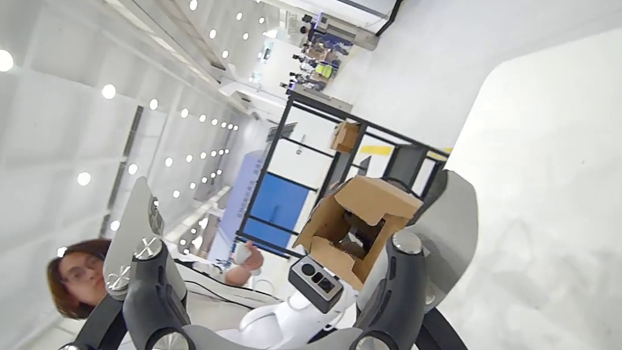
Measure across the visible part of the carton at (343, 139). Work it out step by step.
True span ~ 16.7 cm
Opposite edges: (339, 152), (349, 122)
Apparent span = sqrt((349 - 339)**2 + (152 - 122)**2) = 32 px
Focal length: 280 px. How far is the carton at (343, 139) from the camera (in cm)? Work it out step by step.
Distance = focal length * true span / apparent span = 280 * 16.7 / 32 = 146.1 cm
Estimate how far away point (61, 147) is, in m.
3.740
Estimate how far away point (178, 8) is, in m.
4.568
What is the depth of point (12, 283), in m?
3.466
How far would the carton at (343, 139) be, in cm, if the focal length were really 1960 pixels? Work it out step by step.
Distance = focal length * true span / apparent span = 1960 * 16.7 / 32 = 1022.9 cm
